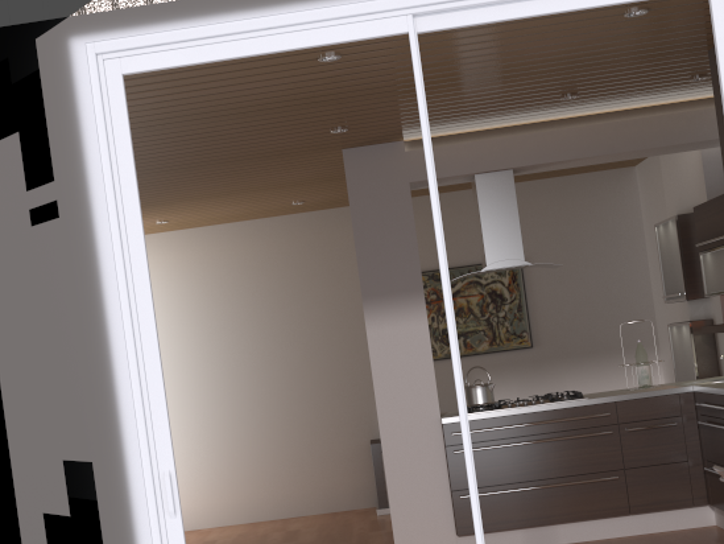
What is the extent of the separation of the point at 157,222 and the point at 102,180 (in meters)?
5.72

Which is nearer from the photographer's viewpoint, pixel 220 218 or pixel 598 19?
pixel 598 19

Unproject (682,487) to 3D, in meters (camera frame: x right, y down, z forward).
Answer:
(2.02, 1.36, 7.38)

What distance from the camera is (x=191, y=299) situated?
10.5 m

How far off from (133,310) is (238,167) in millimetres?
3687

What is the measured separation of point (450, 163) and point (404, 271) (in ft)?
2.47

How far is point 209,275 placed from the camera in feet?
34.5

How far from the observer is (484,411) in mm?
7466

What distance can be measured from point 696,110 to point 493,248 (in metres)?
1.54

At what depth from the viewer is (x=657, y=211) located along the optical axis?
10.00 metres

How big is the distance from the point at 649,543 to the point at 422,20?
164 inches

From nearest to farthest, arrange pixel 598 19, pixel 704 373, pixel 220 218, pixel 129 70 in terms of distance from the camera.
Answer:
1. pixel 129 70
2. pixel 598 19
3. pixel 704 373
4. pixel 220 218

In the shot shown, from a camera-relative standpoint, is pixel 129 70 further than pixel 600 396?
No

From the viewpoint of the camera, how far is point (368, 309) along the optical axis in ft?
24.8

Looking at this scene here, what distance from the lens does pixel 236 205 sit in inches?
373

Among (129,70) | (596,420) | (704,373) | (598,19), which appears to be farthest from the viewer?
(704,373)

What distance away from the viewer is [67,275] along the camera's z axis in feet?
13.5

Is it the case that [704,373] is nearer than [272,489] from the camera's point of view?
Yes

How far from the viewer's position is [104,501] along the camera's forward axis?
13.3 ft

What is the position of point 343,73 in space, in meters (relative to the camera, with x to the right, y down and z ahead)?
(-0.09, -0.93, 5.59)

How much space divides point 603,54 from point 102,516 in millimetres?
3472

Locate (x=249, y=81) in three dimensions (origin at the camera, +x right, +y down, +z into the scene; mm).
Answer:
(-521, -879, 5484)

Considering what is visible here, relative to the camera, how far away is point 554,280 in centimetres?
1050
